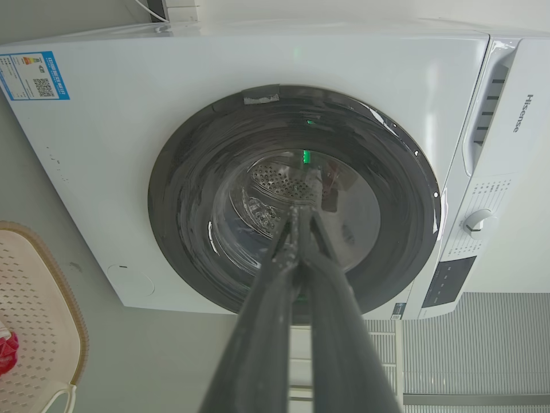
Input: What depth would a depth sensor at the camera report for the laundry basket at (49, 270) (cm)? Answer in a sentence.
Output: The distance between the lens and the laundry basket at (49, 270) is 43.3 cm.
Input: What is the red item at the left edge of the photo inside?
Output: A pale perforated basket
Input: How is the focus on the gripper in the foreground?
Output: The near part of the gripper looks soft and blurry.
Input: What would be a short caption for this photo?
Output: Gripper facing a front-loading washing machine
